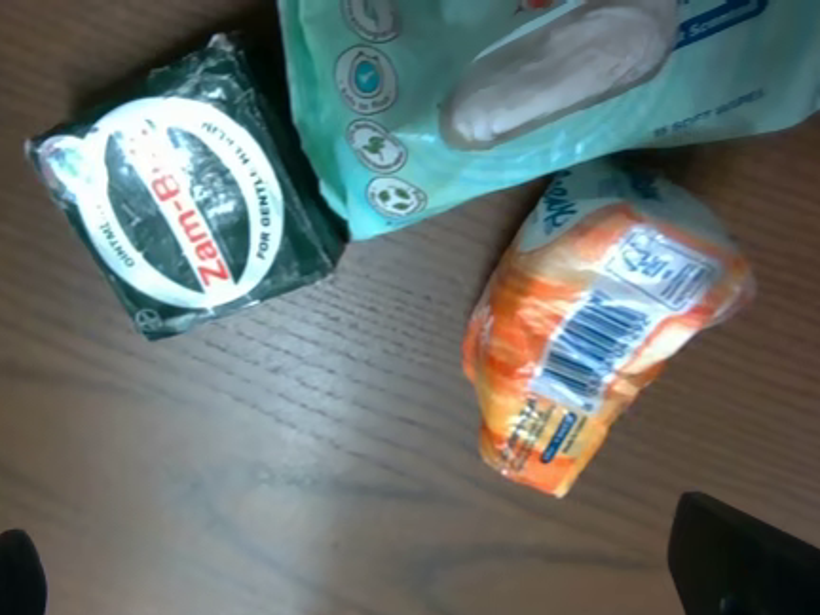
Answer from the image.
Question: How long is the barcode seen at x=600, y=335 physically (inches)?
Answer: I make the barcode seen at x=600, y=335 about 1 in.

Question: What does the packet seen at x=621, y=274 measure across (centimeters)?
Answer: 4 cm or so.

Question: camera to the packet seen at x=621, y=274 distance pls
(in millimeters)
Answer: Roughly 121 mm.

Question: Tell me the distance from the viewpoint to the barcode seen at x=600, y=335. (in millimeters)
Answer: Approximately 128 mm.

